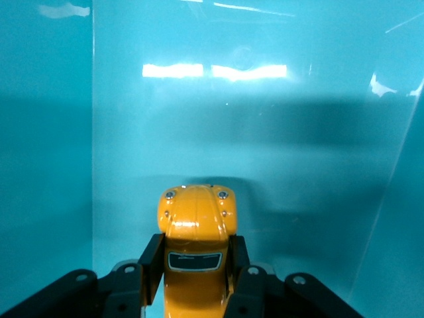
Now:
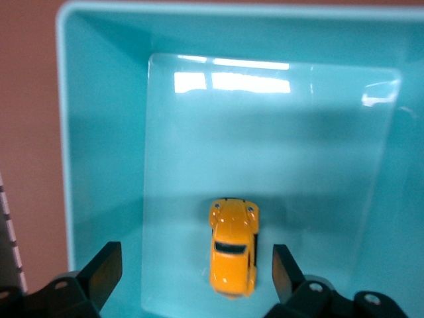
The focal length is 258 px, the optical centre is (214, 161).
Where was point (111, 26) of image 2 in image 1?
out of view
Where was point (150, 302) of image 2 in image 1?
hidden
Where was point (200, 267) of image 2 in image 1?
hidden
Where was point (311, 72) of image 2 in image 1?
out of view
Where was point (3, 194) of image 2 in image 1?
out of view
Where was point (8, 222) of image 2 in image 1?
out of view
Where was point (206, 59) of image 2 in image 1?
out of view
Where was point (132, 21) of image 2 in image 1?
out of view
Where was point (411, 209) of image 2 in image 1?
out of view
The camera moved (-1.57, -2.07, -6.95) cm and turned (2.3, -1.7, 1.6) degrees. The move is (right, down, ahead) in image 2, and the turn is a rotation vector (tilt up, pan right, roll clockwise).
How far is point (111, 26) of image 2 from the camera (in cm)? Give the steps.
Same point in image 1: out of view, so can't triangulate
Depth ~ 17.4 cm
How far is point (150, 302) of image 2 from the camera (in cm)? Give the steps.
Same point in image 1: hidden, so can't triangulate
Depth ~ 31.7 cm
